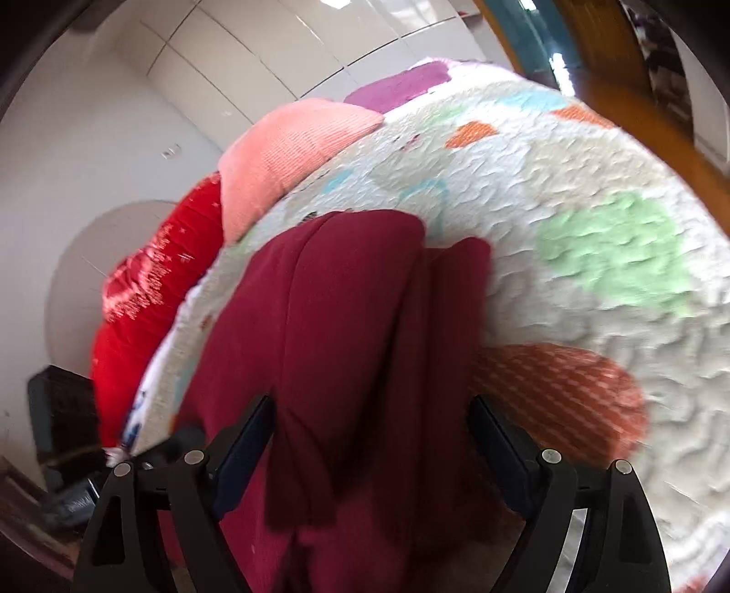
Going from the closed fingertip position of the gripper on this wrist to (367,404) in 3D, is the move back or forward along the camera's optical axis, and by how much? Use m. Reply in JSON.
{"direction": "back", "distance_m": 0.023}

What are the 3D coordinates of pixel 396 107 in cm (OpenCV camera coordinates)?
(7.0, -50.2, 50.7)

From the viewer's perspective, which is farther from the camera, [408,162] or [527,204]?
[408,162]

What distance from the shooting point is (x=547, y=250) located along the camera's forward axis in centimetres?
12.7

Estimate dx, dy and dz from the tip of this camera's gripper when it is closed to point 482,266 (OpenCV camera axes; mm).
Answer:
(57, -66, 2)

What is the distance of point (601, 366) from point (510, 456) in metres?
0.059

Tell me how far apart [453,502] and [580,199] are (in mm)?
182

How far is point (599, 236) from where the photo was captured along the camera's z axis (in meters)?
0.109

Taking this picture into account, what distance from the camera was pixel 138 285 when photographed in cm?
52.8

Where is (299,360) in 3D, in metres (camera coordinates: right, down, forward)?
(-0.027, 0.014, 0.111)

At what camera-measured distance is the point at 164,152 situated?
1.413m

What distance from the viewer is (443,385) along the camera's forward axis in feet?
0.339

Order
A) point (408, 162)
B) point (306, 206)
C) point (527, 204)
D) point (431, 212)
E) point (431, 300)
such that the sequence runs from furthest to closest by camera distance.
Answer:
1. point (306, 206)
2. point (408, 162)
3. point (431, 212)
4. point (527, 204)
5. point (431, 300)

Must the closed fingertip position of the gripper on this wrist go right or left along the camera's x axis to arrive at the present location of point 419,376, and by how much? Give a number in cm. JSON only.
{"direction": "right", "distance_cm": 1.9}

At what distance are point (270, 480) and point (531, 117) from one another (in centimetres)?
37.1

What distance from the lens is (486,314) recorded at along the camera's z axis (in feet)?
0.435

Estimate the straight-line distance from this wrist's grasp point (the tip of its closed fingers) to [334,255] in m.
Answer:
0.071

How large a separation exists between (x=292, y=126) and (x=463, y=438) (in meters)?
0.599

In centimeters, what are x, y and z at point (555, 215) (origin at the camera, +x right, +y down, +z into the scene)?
(11.5, -6.6, 13.3)

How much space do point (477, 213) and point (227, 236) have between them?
541mm

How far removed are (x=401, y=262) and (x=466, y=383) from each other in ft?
0.196

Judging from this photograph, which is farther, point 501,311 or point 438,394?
point 501,311

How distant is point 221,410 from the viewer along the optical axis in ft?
0.425

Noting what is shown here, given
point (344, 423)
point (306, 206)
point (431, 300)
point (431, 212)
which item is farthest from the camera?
point (306, 206)

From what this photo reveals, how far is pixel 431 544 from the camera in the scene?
0.283 feet

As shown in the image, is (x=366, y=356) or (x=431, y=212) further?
(x=431, y=212)

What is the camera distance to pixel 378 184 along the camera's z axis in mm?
295
